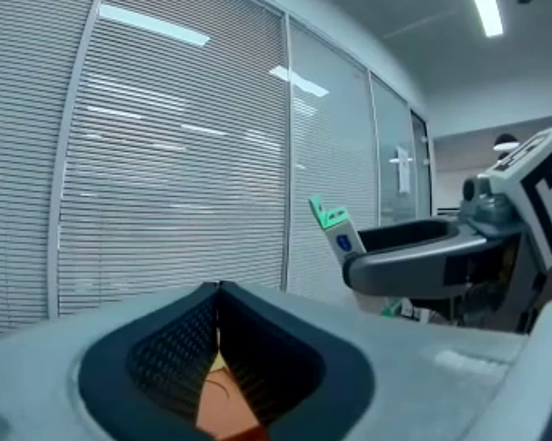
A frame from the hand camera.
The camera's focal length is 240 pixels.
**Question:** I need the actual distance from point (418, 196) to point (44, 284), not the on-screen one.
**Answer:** ~352.9 centimetres

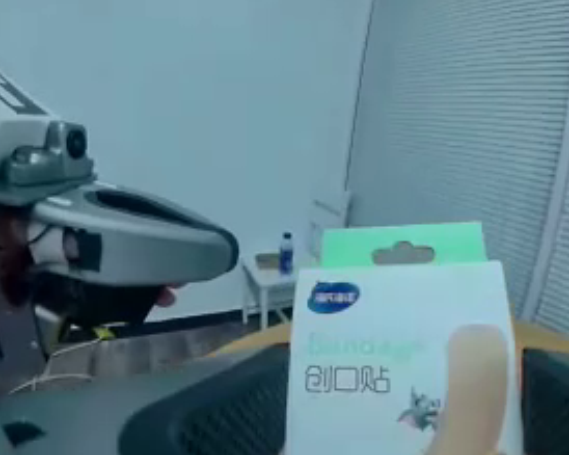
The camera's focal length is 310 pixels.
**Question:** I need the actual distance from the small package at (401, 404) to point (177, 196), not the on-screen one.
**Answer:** ~173.0 centimetres

